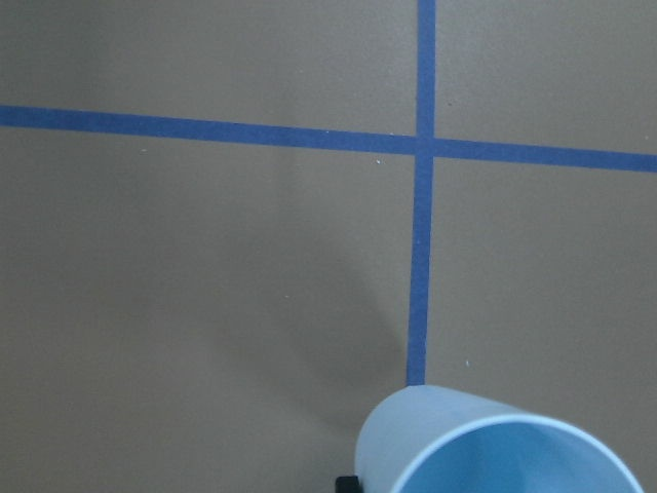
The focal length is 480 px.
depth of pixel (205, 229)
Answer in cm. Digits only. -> 24
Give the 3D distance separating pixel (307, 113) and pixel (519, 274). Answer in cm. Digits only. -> 14
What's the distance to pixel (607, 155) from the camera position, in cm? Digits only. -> 26
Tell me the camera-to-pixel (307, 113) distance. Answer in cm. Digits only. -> 24
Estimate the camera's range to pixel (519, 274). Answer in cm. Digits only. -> 26
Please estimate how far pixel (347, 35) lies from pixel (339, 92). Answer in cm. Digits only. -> 3
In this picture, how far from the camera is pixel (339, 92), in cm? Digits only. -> 25
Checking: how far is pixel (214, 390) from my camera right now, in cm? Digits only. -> 23
